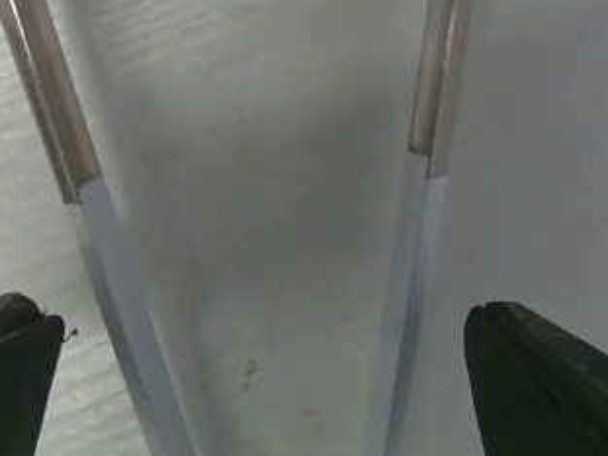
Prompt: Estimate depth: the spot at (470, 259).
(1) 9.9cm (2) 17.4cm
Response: (2)

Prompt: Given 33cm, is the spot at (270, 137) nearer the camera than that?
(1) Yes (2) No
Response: (1)

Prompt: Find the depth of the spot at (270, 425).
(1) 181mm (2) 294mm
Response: (1)

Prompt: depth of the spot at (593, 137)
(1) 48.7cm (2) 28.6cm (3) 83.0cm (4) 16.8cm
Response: (4)

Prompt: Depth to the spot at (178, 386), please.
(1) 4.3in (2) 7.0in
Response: (2)

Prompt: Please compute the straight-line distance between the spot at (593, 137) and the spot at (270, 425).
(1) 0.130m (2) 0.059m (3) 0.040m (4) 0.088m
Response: (4)

